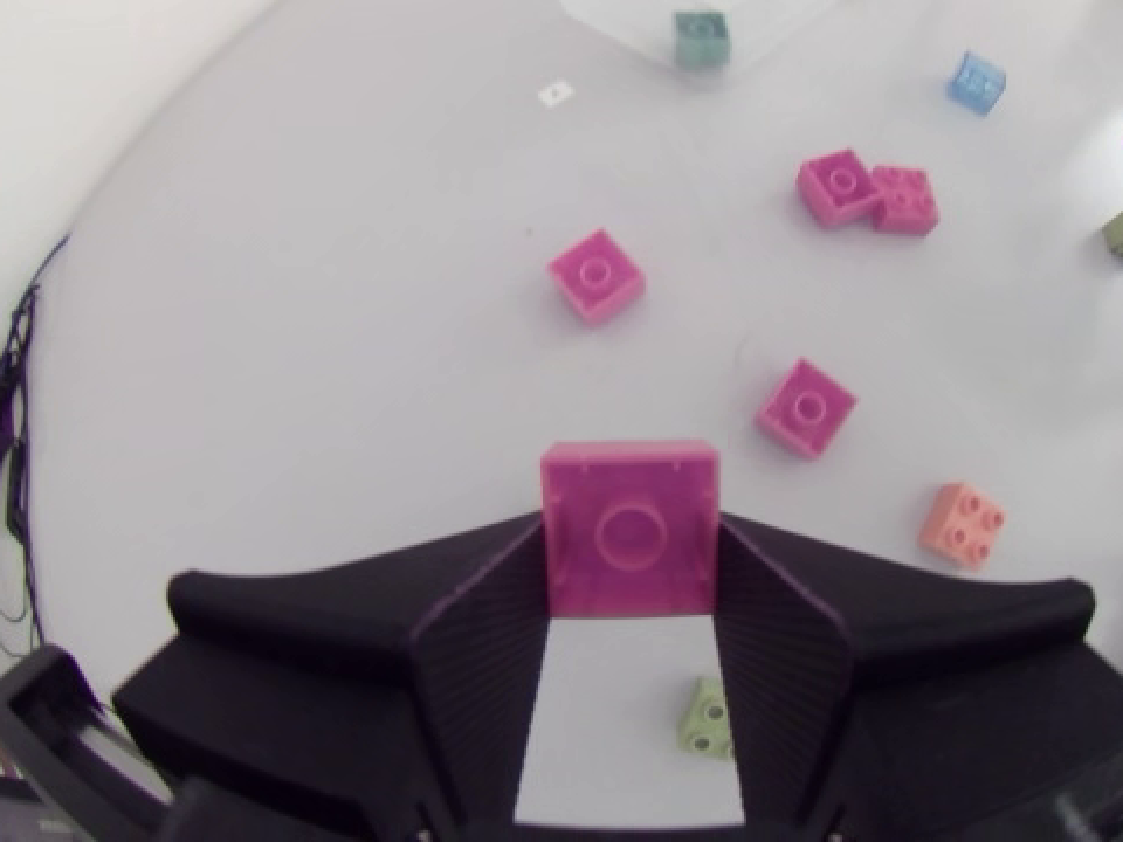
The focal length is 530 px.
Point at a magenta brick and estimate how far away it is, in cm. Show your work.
Pixel: (597, 277)
Opposite edges: (575, 245), (621, 310)
Span in the image = sqrt((621 - 575)^2 + (310 - 245)^2) = 80 px
Real span ≈ 3.6 cm
Distance from the camera = focal length * real span / span in the image = 530 * 3.6 / 80 = 23.9 cm
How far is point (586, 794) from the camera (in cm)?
19.6
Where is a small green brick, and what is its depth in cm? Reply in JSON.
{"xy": [703, 38], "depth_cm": 25.0}
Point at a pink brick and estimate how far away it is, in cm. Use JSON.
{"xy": [630, 489], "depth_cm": 9.5}
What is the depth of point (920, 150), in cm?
25.8
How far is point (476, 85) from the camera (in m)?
0.288
